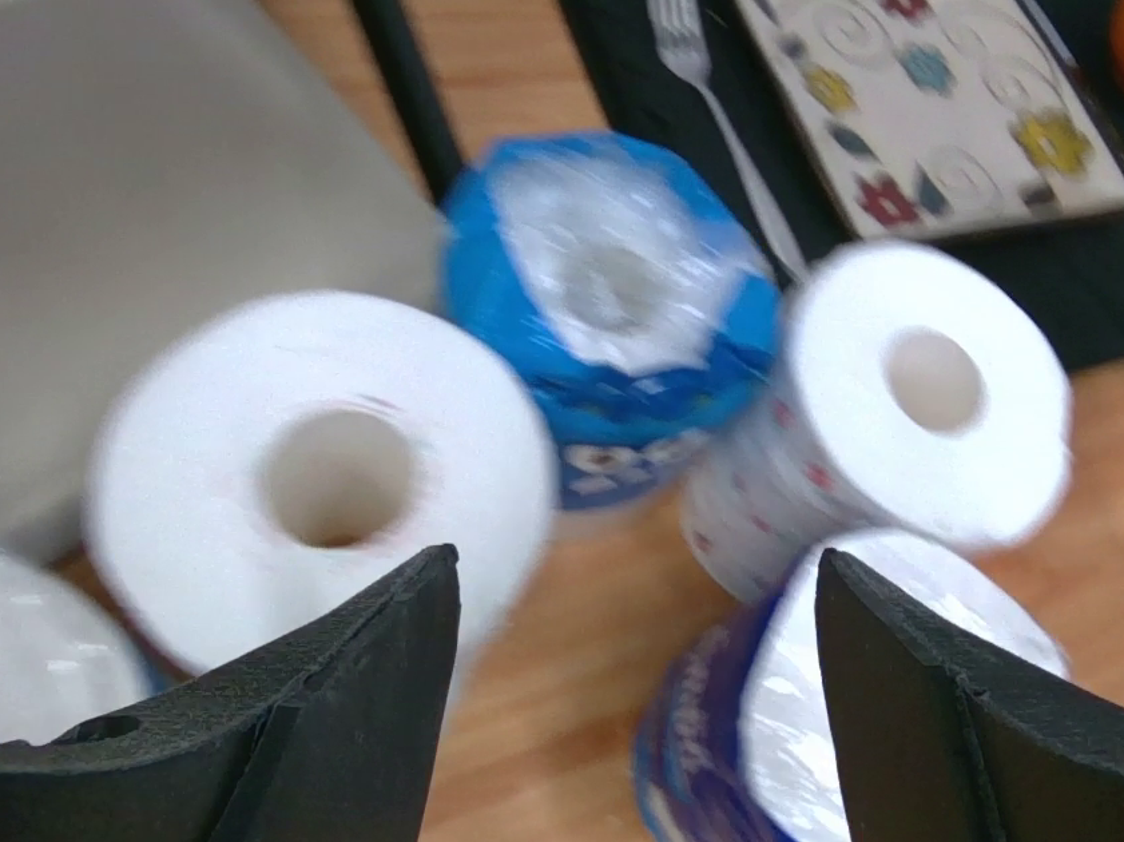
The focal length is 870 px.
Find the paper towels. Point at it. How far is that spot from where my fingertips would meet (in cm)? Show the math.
Where the fingertips would meet: at (635, 576), depth ≈ 14.9 cm
Paper towels: at (326, 477), depth ≈ 22.1 cm
Ahead = object depth − fingertip depth = 22.1 − 14.9 = 7.2 cm
Right of the fingertips ≈ -7.9 cm
Down from the fingertips ≈ -1.6 cm
Distance = √(ahead² + right² + down²) = √(7.2² + (-7.9)² + (-1.6)²) = 10.8 cm
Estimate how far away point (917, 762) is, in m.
0.095
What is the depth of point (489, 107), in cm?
42.8
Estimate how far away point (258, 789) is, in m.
0.069
